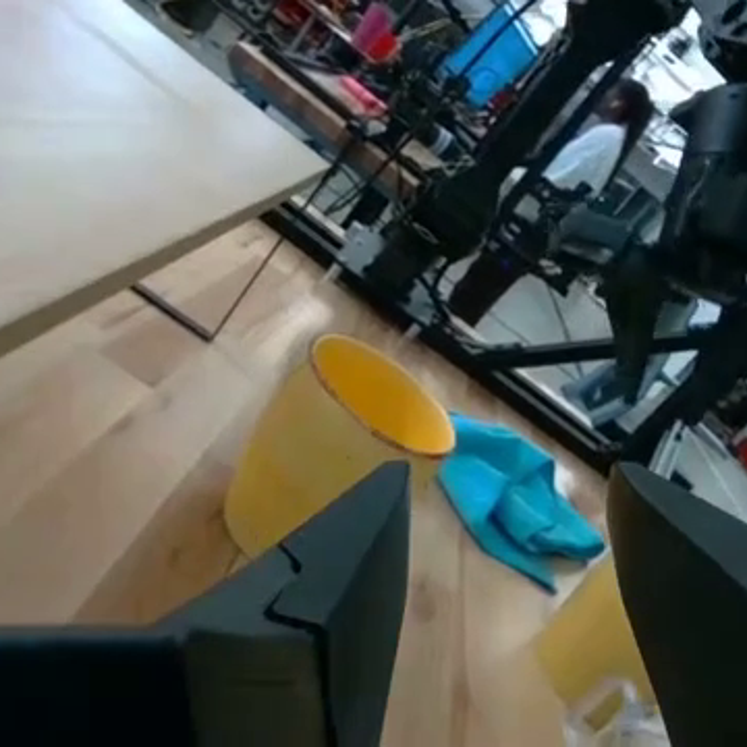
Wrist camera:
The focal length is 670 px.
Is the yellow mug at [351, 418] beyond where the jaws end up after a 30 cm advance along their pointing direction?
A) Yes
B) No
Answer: B)
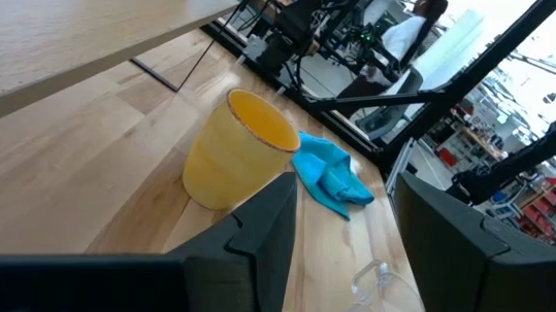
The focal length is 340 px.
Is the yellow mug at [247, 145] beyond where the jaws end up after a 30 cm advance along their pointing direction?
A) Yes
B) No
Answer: B)
